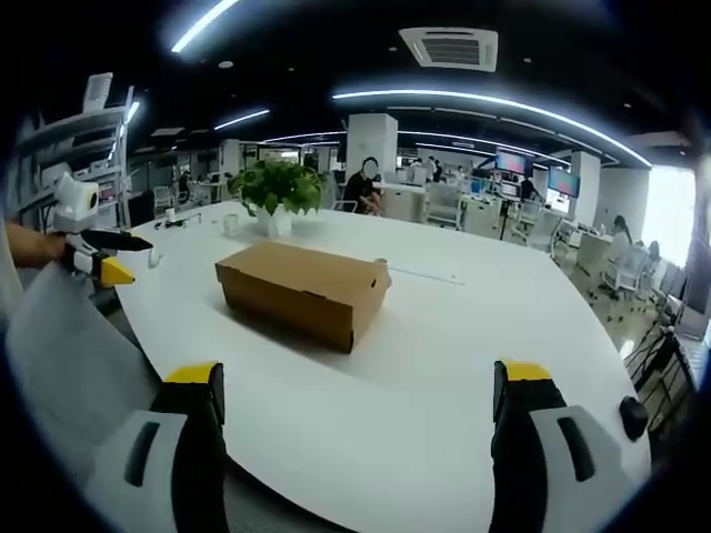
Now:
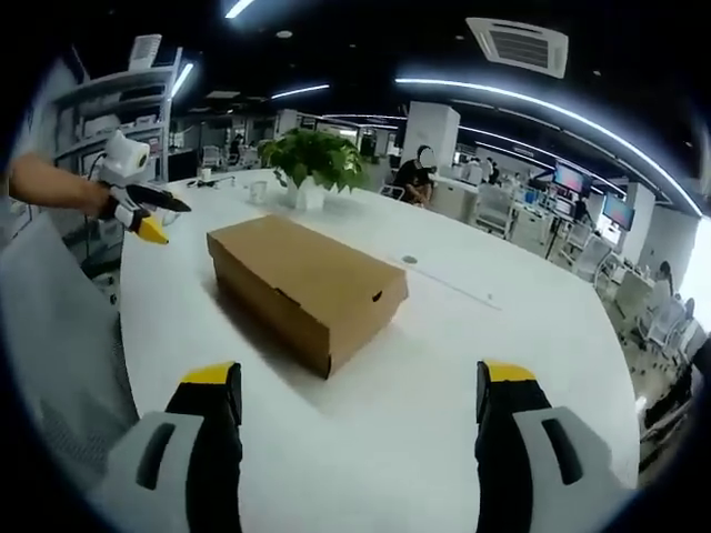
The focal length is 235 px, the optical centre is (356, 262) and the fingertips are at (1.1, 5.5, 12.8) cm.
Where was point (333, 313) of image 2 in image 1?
[349, 299]
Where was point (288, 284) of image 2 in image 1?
[310, 287]
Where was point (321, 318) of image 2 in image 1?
[344, 301]
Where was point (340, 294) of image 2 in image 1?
[349, 286]
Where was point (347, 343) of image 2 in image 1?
[359, 323]
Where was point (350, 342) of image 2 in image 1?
[361, 322]
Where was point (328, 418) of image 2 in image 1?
[358, 380]
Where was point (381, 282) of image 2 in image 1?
[374, 273]
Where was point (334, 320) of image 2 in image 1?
[353, 302]
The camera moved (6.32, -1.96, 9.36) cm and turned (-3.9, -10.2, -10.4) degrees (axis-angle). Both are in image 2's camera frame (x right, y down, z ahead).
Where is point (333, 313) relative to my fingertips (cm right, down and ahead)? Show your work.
In image 1: (349, 299)
Lens distortion: small
Without the rotation = (349, 299) rotated by (3.9, 10.2, 10.4) degrees = (386, 285)
Parallax in x = 386 - 333 = 53 px
Pixels from centre = 386 - 356 = 30 px
Depth = (focal length * move right - pixels from centre * move ahead) / parallax = (235 * 6.32 - 30 * 9.36) / 53 = (1485.2 - 280.8) / 53 = 1204.4 / 53 = 22.7 cm
Right of the camera: about -2.2 cm
Down from the camera: about 5.1 cm
Offset = (right, down, depth) - fingertips = (-2.2, 5.1, 22.7) - (1.1, 5.5, 12.8) = (-3.3, -0.4, 9.9) cm
Would closing now pinch that exact spot? no
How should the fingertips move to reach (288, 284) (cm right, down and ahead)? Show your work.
In image 1: (310, 287)
Lens distortion: small
Without the rotation = (310, 287) rotated by (3.9, 10.2, 10.4) degrees = (350, 266)
Parallax in x = 350 - 288 = 62 px
Pixels from centre = 350 - 356 = -6 px
Depth = (focal length * move right - pixels from centre * move ahead) / parallax = (235 * 6.32 - (-6) * 9.36) / 62 = (1485.2 - (-56.16)) / 62 = 1541.36 / 62 = 24.9 cm
Right of the camera: about -7.5 cm
Down from the camera: about 2.4 cm
Offset = (right, down, depth) - fingertips = (-7.5, 2.4, 24.9) - (1.1, 5.5, 12.8) = (-8.6, -3.1, 12.1) cm
Would closing now pinch that exact spot? no
